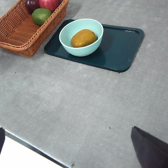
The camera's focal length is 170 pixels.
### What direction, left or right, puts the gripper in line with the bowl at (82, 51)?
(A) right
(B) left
A

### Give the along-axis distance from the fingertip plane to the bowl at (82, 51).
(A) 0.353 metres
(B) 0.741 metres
A

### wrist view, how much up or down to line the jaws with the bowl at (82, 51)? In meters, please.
0.006 metres up

